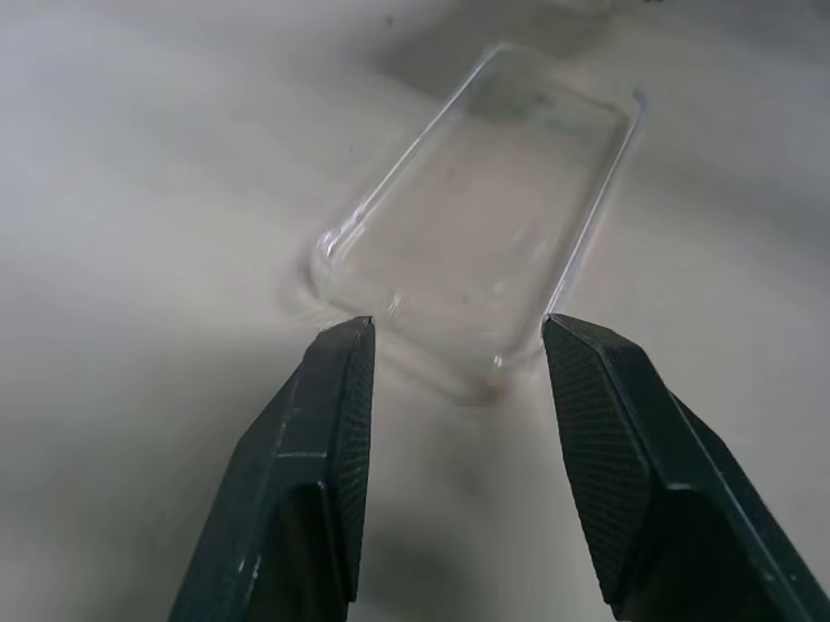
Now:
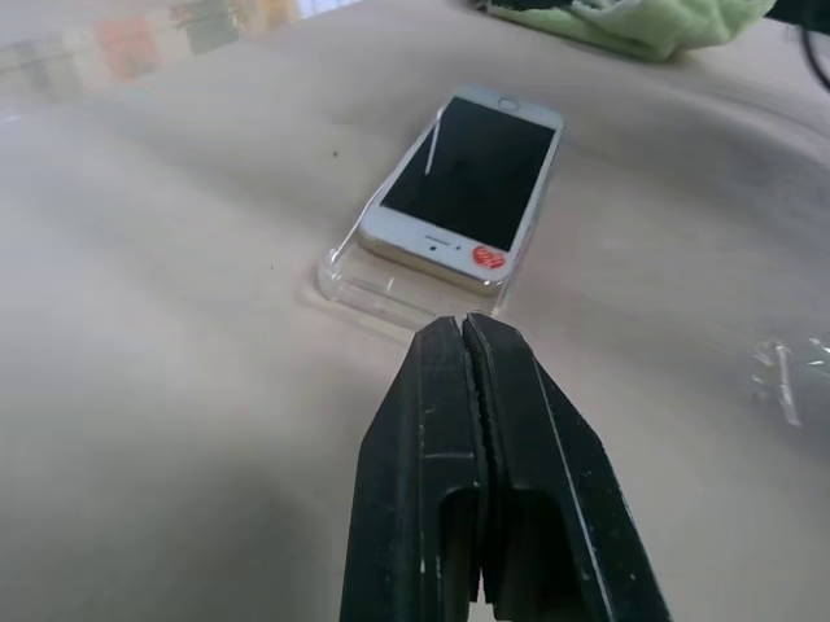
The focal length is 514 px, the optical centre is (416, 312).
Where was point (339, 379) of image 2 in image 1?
[444, 254]
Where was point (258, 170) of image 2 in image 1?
[311, 50]
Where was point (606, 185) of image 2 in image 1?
[679, 43]
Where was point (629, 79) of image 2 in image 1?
out of view
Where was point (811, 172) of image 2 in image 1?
out of view
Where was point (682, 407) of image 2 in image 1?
[793, 262]
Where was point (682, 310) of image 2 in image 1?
[779, 167]
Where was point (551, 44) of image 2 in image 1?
out of view
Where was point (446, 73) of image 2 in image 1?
out of view
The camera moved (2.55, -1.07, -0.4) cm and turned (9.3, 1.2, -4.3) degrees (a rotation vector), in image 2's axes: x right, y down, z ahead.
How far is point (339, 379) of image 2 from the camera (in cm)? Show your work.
In image 1: (444, 254)
Lens distortion: small
Without the rotation = (444, 254) rotated by (-9.3, -1.2, 4.3) degrees = (434, 339)
Disparity in x = 434 − 339 = 95 px
Pixels from centre = 434 − 416 = 18 px
Depth = (focal length × move right − pixels from centre × move ahead) / disparity = (514 × 2.55 − 18 × (-0.4)) / 95 = (1310.7 − (-7.2)) / 95 = 1317.9 / 95 = 13.9 cm
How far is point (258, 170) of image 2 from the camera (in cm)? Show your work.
In image 1: (311, 50)
Lens distortion: small
Without the rotation = (311, 50) rotated by (-9.3, -1.2, 4.3) degrees = (323, 140)
Disparity in x = 323 − 258 = 65 px
Pixels from centre = 323 − 416 = -93 px
Depth = (focal length × move right − pixels from centre × move ahead) / disparity = (514 × 2.55 − (-93) × (-0.4)) / 65 = (1310.7 − 37.2) / 65 = 1273.5 / 65 = 19.6 cm
